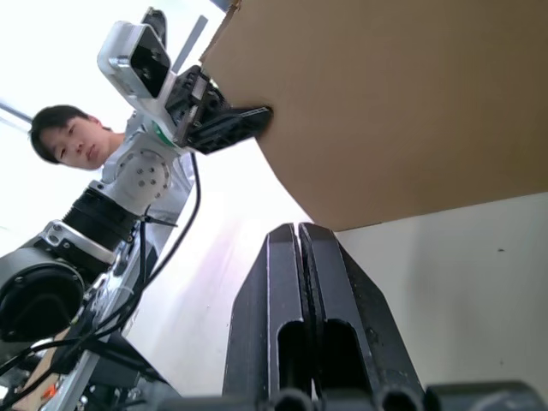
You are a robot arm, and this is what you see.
So how far away from us is point (509, 249) in this picture? Tell me briefly.
Roughly 147 millimeters from the viewpoint.

Estimate the distance from the camera to point (193, 127). Answer in a sentence.
It's roughly 250 millimeters from the lens.

Let me know the depth of point (384, 175). Tell me briefly.
About 193 millimeters from the camera.

Please identify which of point (516, 391) and point (350, 185) is nearest the camera. Answer in a sentence.
Point (516, 391) sits closer.

How far off is point (247, 226) from whoever took this picture? Answer in a sentence.
It's about 384 millimeters away.

What's the as-the-crow-flies distance from point (516, 391) to point (350, 185)? Tell me briefly.
Best guess: 168 millimeters.

